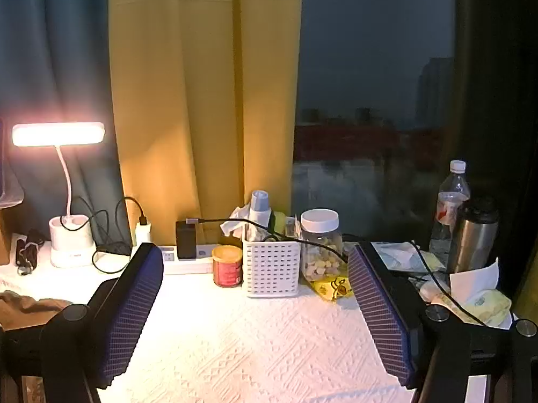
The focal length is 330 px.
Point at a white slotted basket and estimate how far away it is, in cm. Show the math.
Pixel: (269, 264)
Edges: (242, 269), (299, 269)
Size in pixels = 299 - 242 = 57 px
Actual size ≈ 9.4 cm
Depth = focal length * actual size / size in pixels = 330 * 9.4 / 57 = 54.4 cm
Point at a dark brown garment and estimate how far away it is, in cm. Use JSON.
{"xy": [24, 315], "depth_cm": 37.4}
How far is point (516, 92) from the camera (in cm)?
67.2
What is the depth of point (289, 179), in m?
0.57
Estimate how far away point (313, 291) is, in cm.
55.0
